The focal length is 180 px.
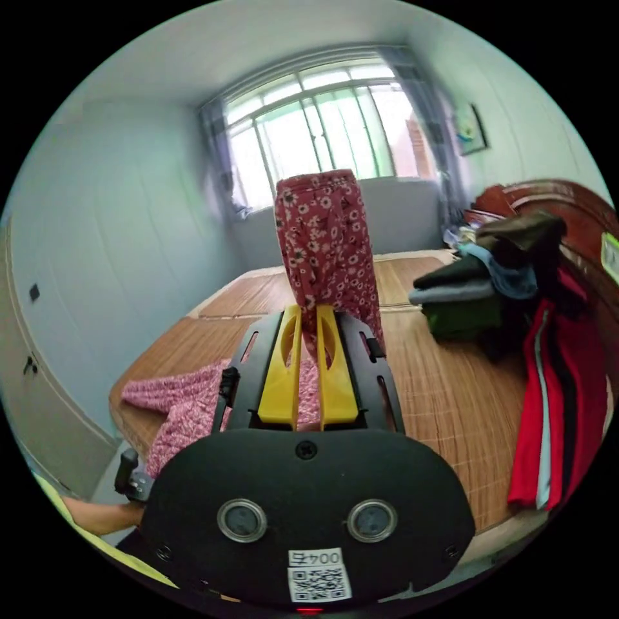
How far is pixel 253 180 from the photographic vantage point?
1.933 meters

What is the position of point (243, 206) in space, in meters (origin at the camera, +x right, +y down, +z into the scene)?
(-0.929, -1.487, 2.118)

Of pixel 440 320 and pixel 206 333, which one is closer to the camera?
pixel 440 320

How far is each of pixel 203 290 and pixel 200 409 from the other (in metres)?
1.812

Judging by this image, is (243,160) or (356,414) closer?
(356,414)

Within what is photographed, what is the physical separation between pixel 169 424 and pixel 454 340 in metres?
0.943

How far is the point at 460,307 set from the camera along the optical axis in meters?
0.459

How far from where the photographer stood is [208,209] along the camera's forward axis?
1.881m

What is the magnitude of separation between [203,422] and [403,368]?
594mm

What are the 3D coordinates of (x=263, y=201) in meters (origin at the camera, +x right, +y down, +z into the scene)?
(-0.634, -1.509, 2.077)

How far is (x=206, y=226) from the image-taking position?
188.7 centimetres

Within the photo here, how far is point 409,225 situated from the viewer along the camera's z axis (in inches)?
68.21

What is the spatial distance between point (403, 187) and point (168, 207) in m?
2.598

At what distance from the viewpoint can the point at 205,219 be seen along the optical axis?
73.08 inches

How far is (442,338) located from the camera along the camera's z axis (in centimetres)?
51.3

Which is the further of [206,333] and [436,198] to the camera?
[436,198]

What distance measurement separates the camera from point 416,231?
1.740m

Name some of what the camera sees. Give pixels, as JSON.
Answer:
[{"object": "dark wooden headboard", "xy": [567, 200]}, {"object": "window", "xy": [322, 142]}]
